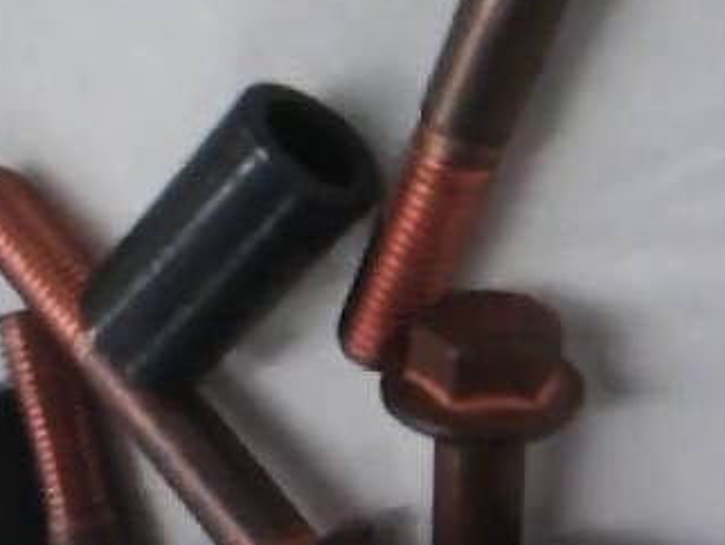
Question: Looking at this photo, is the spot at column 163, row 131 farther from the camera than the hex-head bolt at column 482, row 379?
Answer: Yes

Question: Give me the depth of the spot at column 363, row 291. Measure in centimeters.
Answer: ~10.9 centimeters

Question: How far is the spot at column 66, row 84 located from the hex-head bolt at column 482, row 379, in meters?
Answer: ~0.063 meters

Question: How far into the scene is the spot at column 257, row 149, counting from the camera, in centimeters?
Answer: ~10.2 centimeters

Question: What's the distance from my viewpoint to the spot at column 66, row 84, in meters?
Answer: ~0.131 meters

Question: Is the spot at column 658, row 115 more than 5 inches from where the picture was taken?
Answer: No

